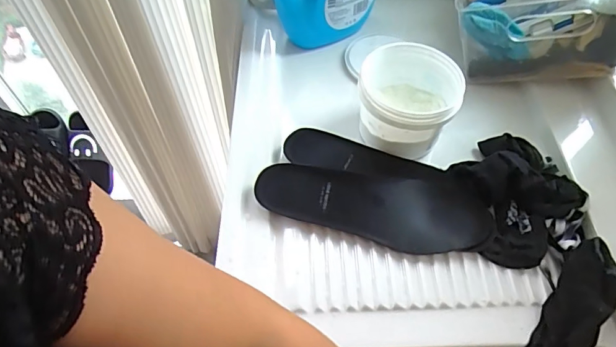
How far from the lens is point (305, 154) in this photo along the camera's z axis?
22.14 inches

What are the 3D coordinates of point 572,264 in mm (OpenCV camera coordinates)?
(297, 102, 480)

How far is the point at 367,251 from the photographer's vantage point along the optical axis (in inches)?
19.67

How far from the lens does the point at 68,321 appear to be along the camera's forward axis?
223 mm

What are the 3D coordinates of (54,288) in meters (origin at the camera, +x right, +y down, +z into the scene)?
(-0.119, 0.054, 0.213)

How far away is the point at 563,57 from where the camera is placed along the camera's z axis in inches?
23.77

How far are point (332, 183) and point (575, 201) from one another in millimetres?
290

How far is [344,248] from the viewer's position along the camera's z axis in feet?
1.64

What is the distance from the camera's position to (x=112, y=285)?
0.23m

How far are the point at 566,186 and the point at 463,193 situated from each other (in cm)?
12.3

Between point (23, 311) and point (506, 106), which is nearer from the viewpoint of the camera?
point (23, 311)

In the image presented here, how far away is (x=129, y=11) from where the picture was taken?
0.77 m

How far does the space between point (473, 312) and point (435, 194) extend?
13.6 centimetres

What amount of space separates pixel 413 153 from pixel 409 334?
0.23 meters

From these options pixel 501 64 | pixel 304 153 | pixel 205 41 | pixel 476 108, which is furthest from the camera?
pixel 205 41

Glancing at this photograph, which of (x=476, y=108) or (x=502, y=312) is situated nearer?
(x=502, y=312)

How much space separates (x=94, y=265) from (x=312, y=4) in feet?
1.87

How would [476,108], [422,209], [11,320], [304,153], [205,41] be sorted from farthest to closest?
[205,41] > [476,108] > [304,153] > [422,209] > [11,320]

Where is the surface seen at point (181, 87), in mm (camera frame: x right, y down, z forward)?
(-251, -172, 895)

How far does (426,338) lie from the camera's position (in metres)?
0.45

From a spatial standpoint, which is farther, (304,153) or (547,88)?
(547,88)

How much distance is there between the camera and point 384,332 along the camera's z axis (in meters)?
0.45

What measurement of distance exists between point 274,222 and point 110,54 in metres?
0.52
